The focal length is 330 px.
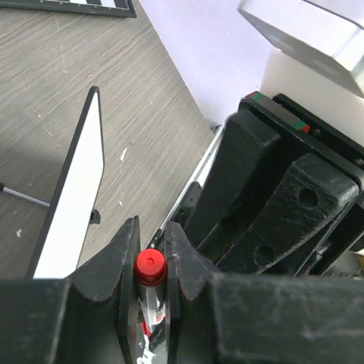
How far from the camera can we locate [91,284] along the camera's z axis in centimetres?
7.3

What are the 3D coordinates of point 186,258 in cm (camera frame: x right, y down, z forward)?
(0.1, 2.2, 9.5)

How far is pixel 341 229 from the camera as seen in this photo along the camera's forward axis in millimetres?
165

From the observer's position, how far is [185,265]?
9.0 cm

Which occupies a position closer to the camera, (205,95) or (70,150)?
(70,150)

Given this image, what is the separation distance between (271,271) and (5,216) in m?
0.365

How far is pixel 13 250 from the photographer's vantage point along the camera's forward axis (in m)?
0.406

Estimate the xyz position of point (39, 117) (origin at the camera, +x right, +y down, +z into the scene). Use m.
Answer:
(-0.208, -0.095, 0.463)

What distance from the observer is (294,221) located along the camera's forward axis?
132 millimetres

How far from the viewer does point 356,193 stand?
0.394 feet

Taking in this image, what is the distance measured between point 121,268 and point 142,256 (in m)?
0.014

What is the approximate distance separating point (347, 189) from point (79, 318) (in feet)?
0.345

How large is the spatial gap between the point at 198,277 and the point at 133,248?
0.034 m

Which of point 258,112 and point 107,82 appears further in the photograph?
point 107,82

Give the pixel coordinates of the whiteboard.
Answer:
[79,205]

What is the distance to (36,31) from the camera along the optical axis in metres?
0.478

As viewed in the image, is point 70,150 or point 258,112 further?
point 70,150

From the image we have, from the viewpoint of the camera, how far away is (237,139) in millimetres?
141
